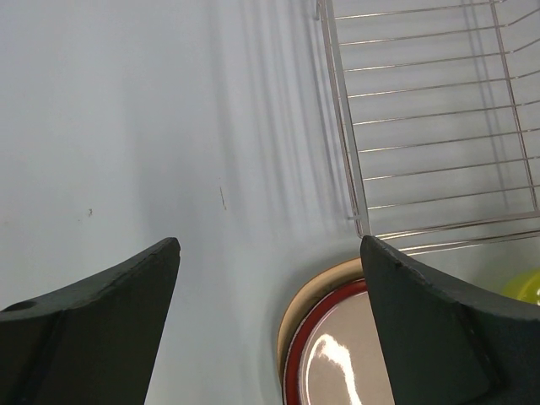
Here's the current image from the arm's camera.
claw tip to the dish rack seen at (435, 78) distance (centimetres): 33.8
